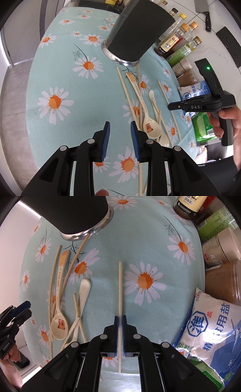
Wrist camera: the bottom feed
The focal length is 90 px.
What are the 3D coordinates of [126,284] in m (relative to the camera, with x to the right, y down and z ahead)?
(0.009, -0.016, 0.128)

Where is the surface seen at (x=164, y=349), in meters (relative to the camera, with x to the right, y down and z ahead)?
(0.036, 0.044, 0.060)

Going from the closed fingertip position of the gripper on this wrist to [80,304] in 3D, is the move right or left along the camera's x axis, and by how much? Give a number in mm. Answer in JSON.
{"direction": "left", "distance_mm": 60}

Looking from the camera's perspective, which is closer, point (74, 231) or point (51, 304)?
point (74, 231)

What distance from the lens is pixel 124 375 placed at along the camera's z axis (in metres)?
0.136

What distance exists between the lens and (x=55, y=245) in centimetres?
13.7

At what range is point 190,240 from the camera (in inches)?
4.45

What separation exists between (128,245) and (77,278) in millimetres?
94

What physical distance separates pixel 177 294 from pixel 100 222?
17.3 centimetres

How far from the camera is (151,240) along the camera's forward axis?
12.2cm

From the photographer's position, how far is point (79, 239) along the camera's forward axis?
0.430 feet

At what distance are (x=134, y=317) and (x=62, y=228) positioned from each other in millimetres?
189

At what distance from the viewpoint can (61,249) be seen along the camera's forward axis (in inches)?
5.36

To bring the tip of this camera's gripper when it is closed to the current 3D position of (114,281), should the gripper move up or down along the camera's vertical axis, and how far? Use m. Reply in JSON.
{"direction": "up", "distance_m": 0.058}

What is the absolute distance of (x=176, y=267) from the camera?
0.120m

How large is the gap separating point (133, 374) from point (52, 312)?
0.200 metres

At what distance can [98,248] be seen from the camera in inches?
5.12

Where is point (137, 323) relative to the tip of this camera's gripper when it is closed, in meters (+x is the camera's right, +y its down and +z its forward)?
(0.025, 0.003, 0.000)

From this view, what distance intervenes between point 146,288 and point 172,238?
0.102 metres

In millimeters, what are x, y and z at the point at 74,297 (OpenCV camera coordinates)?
(-68, 3, 129)

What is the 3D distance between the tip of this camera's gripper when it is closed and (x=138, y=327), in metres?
0.029

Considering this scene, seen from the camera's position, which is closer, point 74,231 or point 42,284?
point 74,231

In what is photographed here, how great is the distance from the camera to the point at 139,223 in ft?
0.400

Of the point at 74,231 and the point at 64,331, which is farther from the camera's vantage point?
the point at 64,331

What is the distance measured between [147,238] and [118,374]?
0.257 metres
